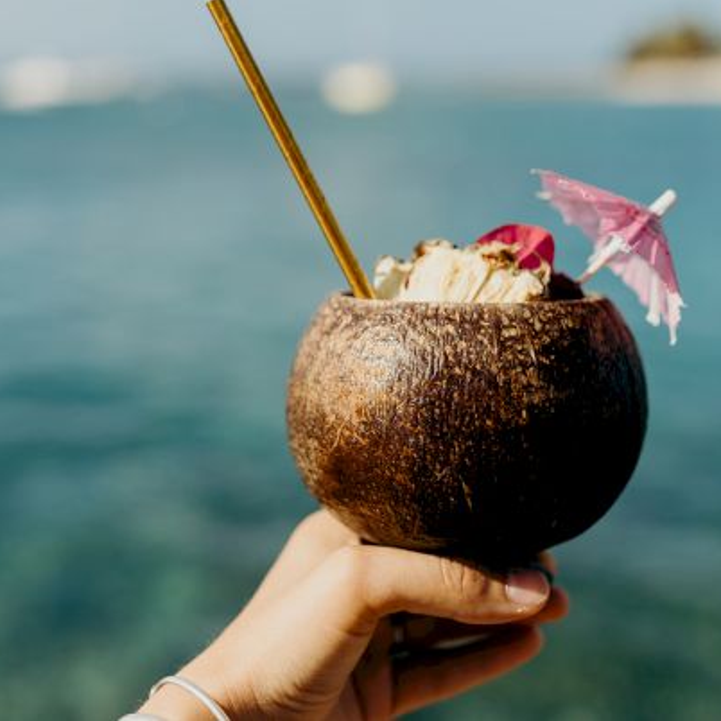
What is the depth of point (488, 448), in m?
0.32
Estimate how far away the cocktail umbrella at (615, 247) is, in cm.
33.8
